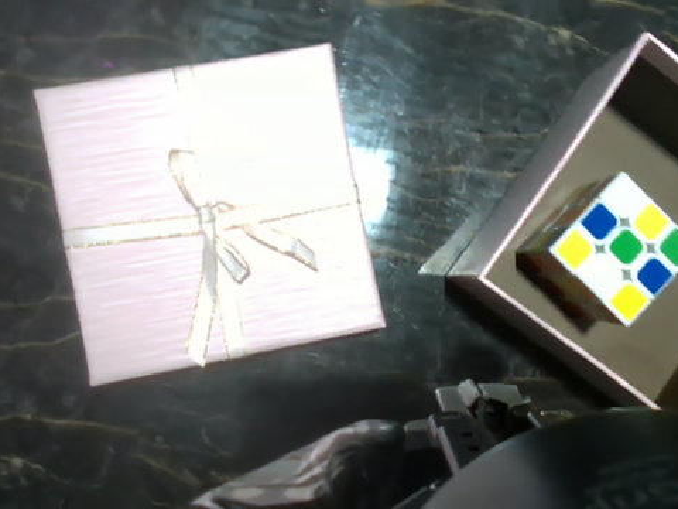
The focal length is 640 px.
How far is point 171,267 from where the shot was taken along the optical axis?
0.33 m

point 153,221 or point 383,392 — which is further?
point 383,392

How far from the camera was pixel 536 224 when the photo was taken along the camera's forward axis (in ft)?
1.21

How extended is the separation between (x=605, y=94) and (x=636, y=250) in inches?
3.09

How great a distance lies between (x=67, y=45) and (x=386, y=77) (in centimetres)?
17.6

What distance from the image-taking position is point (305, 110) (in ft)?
1.09

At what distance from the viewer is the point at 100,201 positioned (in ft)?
1.07

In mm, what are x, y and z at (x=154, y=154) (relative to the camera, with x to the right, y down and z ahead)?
(-93, -50, 327)

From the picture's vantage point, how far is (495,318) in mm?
367

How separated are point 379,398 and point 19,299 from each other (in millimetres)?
204

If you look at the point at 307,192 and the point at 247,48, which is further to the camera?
the point at 247,48

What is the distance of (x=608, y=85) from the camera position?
30.5 cm

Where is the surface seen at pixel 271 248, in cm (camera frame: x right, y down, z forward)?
(-3.4, -0.3, 33.0)

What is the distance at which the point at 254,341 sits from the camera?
32.9 cm

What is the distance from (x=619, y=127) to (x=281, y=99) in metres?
0.20

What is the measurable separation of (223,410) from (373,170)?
6.26 inches

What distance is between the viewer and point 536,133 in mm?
372

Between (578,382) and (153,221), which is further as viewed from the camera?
(578,382)

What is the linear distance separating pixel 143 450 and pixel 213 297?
0.10 meters

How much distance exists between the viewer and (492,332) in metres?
0.37

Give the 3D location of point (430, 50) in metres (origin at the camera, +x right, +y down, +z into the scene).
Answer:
(0.053, -0.118, 0.370)
